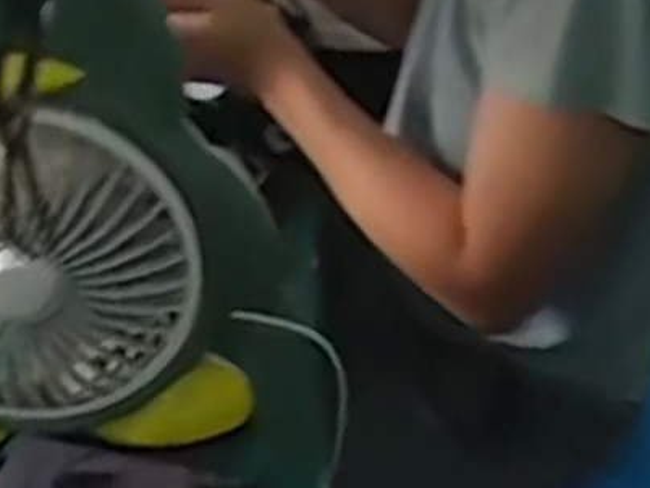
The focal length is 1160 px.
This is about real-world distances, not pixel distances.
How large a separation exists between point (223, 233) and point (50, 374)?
0.411 feet

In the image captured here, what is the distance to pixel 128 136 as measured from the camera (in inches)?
22.88

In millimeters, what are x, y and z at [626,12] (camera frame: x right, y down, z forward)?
(172, -132, 668)

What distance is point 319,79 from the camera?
83.1 cm

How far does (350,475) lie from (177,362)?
0.365 meters

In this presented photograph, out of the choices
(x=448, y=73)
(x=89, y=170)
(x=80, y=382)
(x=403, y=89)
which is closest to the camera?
(x=89, y=170)

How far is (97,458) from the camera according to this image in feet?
2.132

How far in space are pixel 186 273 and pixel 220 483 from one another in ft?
0.386

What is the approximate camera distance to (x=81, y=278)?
620 mm

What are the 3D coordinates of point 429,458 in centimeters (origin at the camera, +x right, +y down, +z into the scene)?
(8.4, 17.3, 93.4)

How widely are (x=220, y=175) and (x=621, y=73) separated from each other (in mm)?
286

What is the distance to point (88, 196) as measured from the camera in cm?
59.6

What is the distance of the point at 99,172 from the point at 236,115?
358 mm

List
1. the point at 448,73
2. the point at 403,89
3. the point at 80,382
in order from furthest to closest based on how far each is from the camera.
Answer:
the point at 403,89 > the point at 448,73 > the point at 80,382

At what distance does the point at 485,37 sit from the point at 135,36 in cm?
28.2

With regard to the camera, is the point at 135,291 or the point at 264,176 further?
the point at 264,176

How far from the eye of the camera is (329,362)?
748 millimetres

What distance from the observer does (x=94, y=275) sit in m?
0.618

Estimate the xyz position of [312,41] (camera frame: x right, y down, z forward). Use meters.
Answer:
(-0.013, -0.211, 1.210)

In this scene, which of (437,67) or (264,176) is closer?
(437,67)

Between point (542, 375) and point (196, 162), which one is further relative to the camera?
point (542, 375)

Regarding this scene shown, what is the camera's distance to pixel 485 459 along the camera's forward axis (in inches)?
36.61

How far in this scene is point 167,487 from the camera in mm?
634
